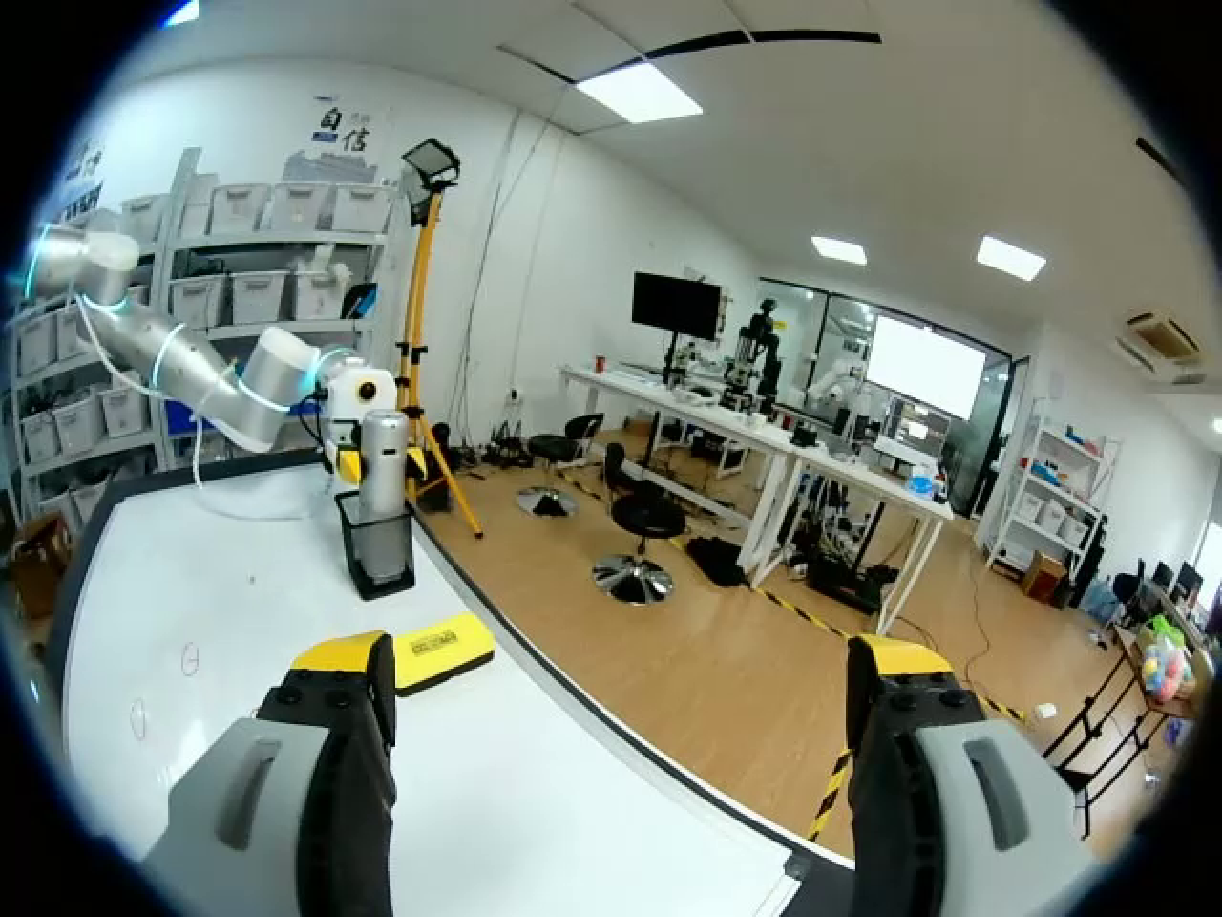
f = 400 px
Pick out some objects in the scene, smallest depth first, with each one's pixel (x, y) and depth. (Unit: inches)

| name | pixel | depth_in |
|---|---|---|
| white storage bin | [359, 207] | 48.6 |
| white storage bin | [319, 295] | 52.0 |
| white projection screen | [932, 369] | 57.8 |
| black stool | [648, 512] | 65.9 |
| white desk | [770, 440] | 68.3 |
| black monitor | [682, 306] | 92.8 |
| black stool | [547, 499] | 93.2 |

